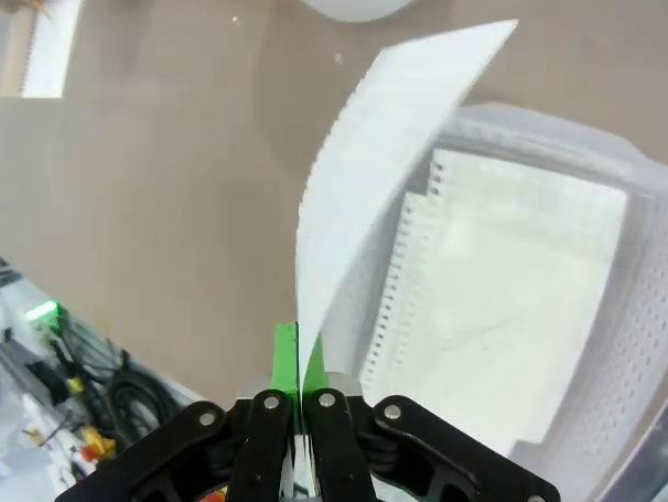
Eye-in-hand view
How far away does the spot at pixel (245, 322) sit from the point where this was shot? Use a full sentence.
As far as I can tell, the spot at pixel (245, 322) is 35.7 cm from the camera.

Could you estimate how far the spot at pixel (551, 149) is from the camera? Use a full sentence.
The distance between the lens and the spot at pixel (551, 149) is 20.4 cm.

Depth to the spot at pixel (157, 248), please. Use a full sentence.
The distance from the camera to the spot at pixel (157, 248) is 38.3 cm.

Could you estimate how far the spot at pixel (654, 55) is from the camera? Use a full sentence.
The spot at pixel (654, 55) has a depth from the camera of 18.5 cm.

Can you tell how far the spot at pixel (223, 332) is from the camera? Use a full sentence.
The camera sees the spot at pixel (223, 332) at a depth of 37.0 cm.

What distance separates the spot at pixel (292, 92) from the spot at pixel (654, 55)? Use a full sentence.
A straight line from the spot at pixel (292, 92) to the spot at pixel (654, 55) would be 27.4 cm long.

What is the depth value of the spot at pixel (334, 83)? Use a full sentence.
The range from the camera to the spot at pixel (334, 83) is 27.9 cm.

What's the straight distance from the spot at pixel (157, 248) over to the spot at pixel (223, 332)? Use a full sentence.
The actual distance between the spot at pixel (157, 248) and the spot at pixel (223, 332) is close to 11.1 cm.

